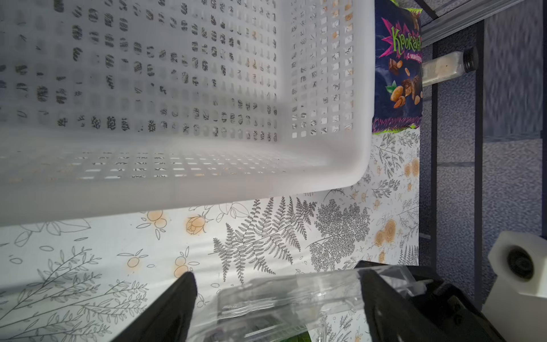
Give me the side offset to the snack bag seen at [397, 88], measured from the fingertips. No need to be exact. Spell it out.
Answer: Right by two hundred fourteen millimetres
What's the remaining forward stroke to the snack bag seen at [397, 88]? No need to be exact. Spell it out.
Answer: Two hundred ninety-nine millimetres
Which way, up or down in the wrist camera picture, should the jaws move so they point straight at the snack bag seen at [397, 88]?
Answer: Up
